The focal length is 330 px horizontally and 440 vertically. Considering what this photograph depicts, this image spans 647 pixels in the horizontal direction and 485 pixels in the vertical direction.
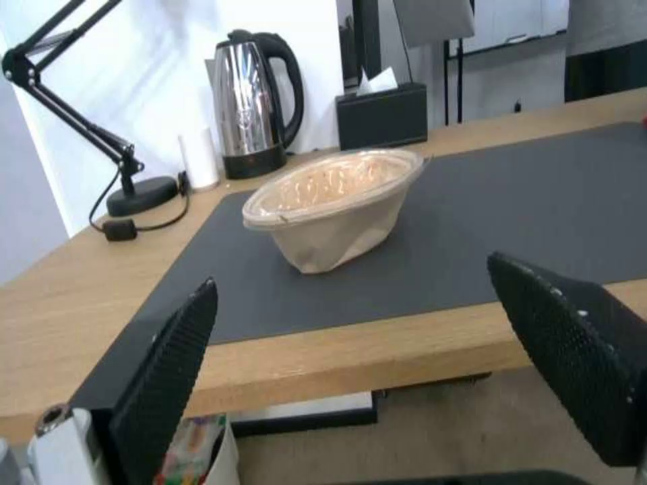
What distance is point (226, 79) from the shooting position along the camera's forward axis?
702 mm

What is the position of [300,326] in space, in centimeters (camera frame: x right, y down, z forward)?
(-2.2, 5.4, 29.1)

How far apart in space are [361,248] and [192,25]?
2.294 feet

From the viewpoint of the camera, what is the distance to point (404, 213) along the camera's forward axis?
442 mm

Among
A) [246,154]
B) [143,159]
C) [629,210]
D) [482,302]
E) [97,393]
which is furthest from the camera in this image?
[143,159]

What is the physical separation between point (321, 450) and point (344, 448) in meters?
0.085

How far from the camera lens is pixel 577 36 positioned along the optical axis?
1.059m

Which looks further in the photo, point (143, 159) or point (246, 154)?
point (143, 159)

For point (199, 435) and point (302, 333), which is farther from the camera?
point (199, 435)

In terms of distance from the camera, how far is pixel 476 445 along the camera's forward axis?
1.142 m

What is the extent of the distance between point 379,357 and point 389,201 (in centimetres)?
13.6

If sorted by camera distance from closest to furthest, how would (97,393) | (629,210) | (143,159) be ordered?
1. (97,393)
2. (629,210)
3. (143,159)

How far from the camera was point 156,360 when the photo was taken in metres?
0.081

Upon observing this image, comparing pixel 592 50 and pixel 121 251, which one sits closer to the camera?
pixel 121 251

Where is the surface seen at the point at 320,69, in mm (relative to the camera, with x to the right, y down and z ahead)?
(-11, -334, 823)

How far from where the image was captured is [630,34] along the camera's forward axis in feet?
3.078

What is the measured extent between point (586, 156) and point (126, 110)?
39.60 inches

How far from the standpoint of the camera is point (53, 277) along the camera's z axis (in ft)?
1.545

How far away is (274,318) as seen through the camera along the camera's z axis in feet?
1.006

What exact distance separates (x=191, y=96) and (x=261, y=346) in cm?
73.3

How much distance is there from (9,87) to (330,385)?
1.081 m

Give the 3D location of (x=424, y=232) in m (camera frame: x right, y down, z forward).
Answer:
(0.118, -0.012, 0.389)

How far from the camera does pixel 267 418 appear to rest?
1.298 metres
